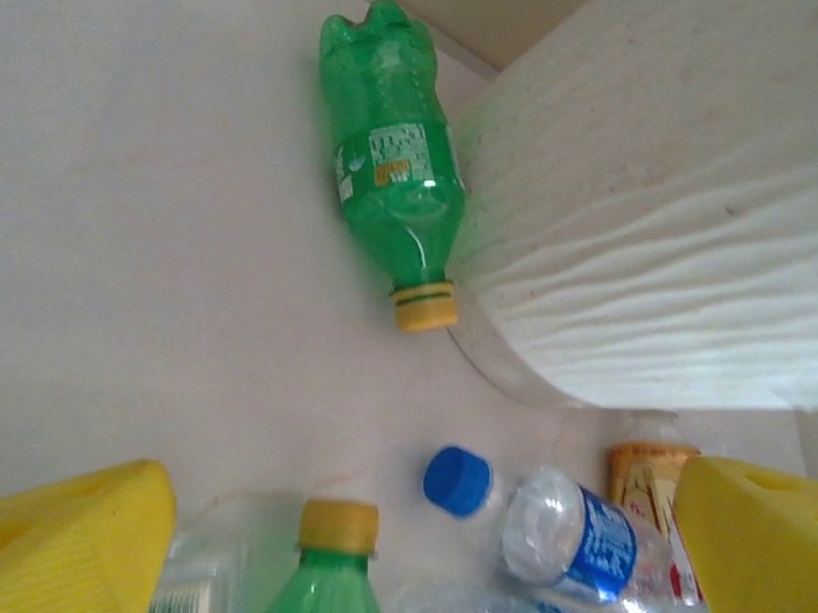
**Is the shortest distance from the green bottle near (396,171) to the gripper's pointing ray greater than 4 cm?
1. No
2. Yes**
1

**So in this frame, is the gripper off to the left or the right of the yellow cap near (342,526)?
1. right
2. left**
1

**If someone slid the yellow cap near (342,526) over to the green bottle, would it travel up or down in the frame?
1. down
2. up**
2

